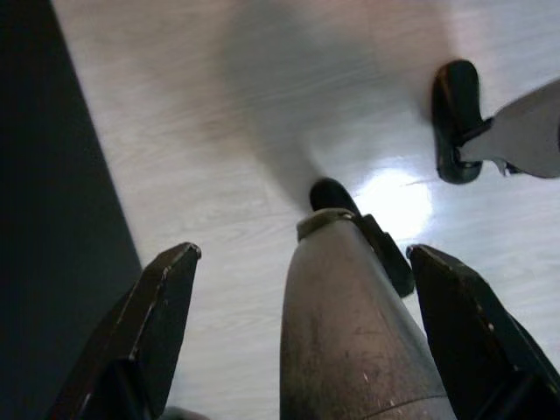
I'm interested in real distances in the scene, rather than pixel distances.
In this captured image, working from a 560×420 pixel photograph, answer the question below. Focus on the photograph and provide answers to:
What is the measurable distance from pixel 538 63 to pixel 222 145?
0.505 meters

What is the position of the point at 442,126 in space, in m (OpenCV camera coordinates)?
(0.248, -0.129, 0.548)

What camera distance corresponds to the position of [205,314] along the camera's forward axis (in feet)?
2.208

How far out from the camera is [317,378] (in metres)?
0.129

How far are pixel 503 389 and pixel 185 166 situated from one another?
1.983ft

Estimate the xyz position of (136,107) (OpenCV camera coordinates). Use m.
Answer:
(-0.249, -0.176, 0.607)

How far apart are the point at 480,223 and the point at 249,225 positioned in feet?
1.282

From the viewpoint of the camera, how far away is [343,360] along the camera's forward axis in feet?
0.424

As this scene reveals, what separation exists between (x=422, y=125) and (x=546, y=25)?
0.712ft

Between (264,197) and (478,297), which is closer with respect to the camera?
(478,297)

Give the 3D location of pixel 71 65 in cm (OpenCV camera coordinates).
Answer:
(-35.1, -24.2, 59.0)

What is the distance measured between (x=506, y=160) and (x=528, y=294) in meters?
0.323

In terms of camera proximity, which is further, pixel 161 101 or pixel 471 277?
pixel 161 101

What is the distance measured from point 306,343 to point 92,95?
0.619 metres

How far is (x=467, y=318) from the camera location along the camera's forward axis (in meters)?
0.078

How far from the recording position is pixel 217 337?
68.1cm

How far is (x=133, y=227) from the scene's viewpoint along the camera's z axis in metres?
0.644

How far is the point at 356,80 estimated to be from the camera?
55.7cm

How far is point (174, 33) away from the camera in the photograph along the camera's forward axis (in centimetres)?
57.7

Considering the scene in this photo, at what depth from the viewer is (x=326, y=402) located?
12.0cm

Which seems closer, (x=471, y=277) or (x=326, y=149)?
(x=471, y=277)
